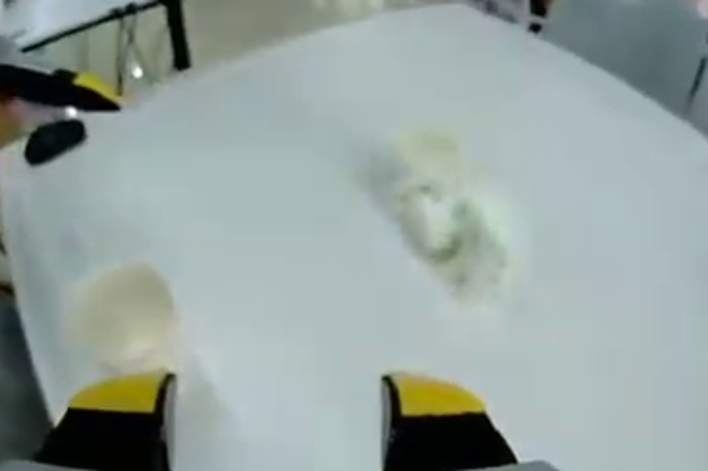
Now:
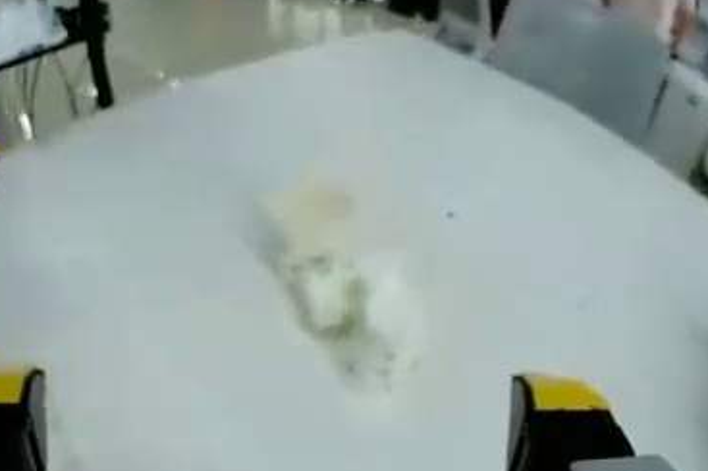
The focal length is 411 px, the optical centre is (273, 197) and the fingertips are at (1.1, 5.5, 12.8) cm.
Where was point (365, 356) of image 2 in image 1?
[476, 269]
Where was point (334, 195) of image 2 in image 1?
[438, 134]
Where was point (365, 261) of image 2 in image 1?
[469, 192]
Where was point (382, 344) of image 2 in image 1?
[496, 255]
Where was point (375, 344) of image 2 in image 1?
[489, 253]
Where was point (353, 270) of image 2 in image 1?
[459, 197]
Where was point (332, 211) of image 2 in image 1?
[438, 147]
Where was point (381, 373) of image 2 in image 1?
[492, 281]
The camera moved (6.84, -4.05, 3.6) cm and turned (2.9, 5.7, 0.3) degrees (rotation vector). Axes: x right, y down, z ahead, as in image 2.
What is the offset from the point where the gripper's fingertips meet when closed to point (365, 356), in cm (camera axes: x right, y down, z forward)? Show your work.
Same point in image 1: (476, 269)
Lens distortion: large, but it has little effect on this depth
Corrected for the turn = (476, 269) rotated by (-2.9, -5.7, -0.3) degrees = (429, 286)
Disparity in y = 286 - 356 = -70 px
Pixels from centre = 286 - 197 = 89 px
Depth = (focal length × move down - pixels from centre × move ahead) / disparity = (411 × (-4.05) - 89 × 3.6) / (-70) = (-1664.55 - 320.4) / (-70) = -1984.95 / (-70) = 28.4 cm
Right of the camera ≈ 6.8 cm
Down from the camera ≈ 11.7 cm
Offset = (right, down, depth) - fingertips = (6.8, 11.7, 28.4) - (1.1, 5.5, 12.8) = (5.7, 6.2, 15.6) cm
Between the fingers? no
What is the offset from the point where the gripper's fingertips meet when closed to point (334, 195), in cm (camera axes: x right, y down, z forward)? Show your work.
Same point in image 1: (438, 134)
Lens distortion: too large to triangulate
Depth by eye ≈ 35.7 cm
Right of the camera = (x - centre x) × depth / focal length = (334 - 273) × 35.7 / 411 = 5.3 cm
Down from the camera = (y - centre y) × depth / focal length = (195 - 197) × 35.7 / 411 = -0.2 cm
Offset = (right, down, depth) - fingertips = (5.3, -0.2, 35.7) - (1.1, 5.5, 12.8) = (4.2, -5.7, 22.9) cm
Between the fingers? no
